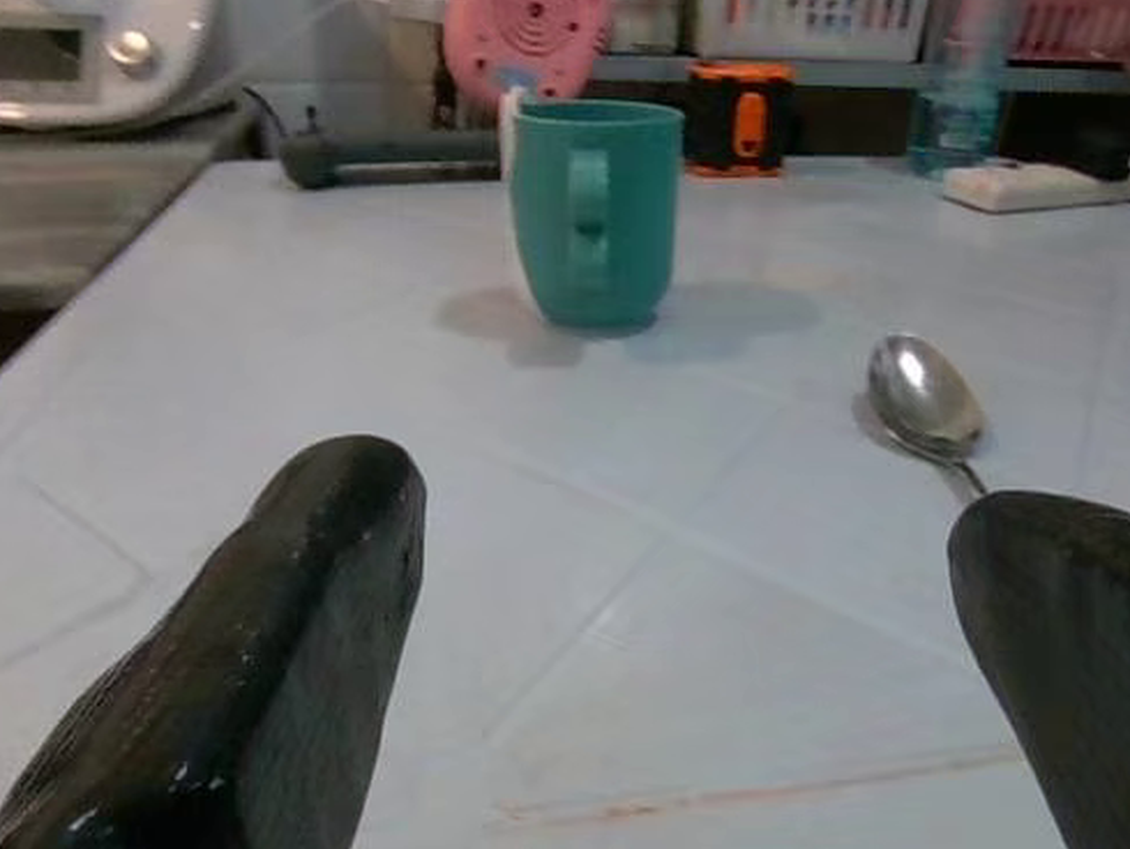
camera depth of the spoon at 923,402: 34 centimeters.
the mug at 596,164 depth: 38 centimeters.
the spoon at 923,402 size along longest axis: 6 centimeters.
Euclidean the spoon at 923,402–the mug at 596,164: 16 centimeters.
